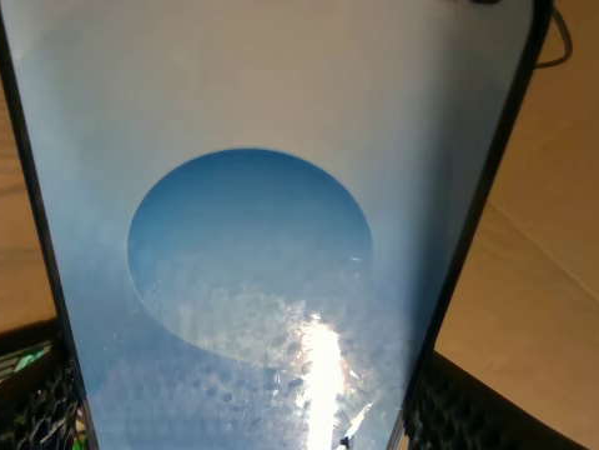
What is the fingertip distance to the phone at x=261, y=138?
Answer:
6 centimetres.
